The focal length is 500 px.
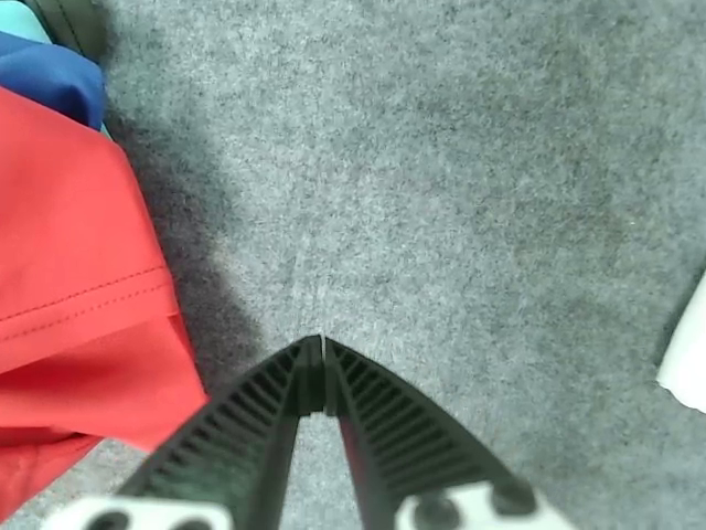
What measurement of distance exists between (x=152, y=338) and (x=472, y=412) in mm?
153

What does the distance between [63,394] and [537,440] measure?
0.21 meters

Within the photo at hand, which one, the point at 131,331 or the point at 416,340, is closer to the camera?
the point at 131,331

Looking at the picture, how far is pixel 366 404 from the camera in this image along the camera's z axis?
99 mm

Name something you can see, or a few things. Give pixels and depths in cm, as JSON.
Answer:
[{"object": "red shirt", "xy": [77, 255], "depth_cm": 16.5}, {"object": "blue shirt", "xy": [44, 71], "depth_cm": 16.4}]

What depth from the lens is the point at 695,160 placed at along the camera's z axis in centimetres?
22.0

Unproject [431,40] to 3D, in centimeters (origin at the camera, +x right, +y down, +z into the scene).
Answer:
(3.4, -9.3, 20.8)

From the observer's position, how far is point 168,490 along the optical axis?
0.08 metres

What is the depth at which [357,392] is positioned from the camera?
104mm

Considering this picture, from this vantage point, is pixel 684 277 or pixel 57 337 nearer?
pixel 57 337

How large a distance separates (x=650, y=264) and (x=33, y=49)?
26.0 cm

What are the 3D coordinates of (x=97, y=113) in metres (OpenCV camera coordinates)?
(-0.090, -0.054, 0.178)

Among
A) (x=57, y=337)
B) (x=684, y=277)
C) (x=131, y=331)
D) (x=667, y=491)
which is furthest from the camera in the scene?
(x=667, y=491)

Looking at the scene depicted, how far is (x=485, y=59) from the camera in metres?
0.21

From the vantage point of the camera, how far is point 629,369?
24.3 centimetres

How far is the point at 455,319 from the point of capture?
235 mm

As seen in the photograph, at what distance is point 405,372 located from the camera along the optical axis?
0.24m

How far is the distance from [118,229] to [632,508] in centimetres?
28.0
